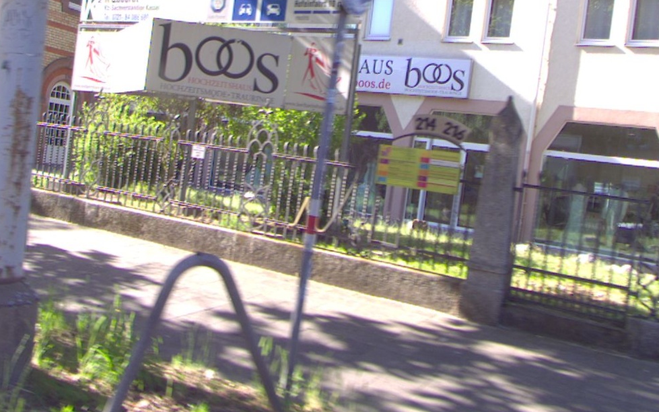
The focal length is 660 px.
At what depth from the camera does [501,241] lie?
6315 mm

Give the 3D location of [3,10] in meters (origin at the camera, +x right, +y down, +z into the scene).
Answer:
(-9.94, -5.73, 19.64)

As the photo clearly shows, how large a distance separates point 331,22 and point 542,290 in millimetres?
4367

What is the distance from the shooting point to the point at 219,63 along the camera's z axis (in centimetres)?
926

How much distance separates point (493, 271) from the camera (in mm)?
6321

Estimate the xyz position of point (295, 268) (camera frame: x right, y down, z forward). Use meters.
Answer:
(-0.38, 0.66, 7.45)

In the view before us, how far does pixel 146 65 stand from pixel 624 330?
6.83 meters

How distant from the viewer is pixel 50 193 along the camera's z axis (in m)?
11.0

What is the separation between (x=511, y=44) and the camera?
1716cm

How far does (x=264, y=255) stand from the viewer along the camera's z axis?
7637 mm

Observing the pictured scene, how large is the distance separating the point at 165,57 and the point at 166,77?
28 centimetres

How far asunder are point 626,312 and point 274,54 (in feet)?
18.3

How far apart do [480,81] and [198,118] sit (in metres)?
8.44

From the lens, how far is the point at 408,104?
60.6 ft

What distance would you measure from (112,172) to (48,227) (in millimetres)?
3783

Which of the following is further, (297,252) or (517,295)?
(297,252)

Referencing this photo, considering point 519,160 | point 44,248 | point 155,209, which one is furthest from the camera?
point 155,209

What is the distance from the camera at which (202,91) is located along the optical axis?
930 centimetres

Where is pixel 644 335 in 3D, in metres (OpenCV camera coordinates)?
(2.64, 1.04, 5.74)

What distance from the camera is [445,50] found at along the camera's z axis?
59.0 ft

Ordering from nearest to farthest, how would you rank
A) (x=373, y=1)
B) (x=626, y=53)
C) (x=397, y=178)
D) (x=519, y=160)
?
1. (x=373, y=1)
2. (x=519, y=160)
3. (x=397, y=178)
4. (x=626, y=53)

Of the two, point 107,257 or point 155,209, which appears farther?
point 155,209
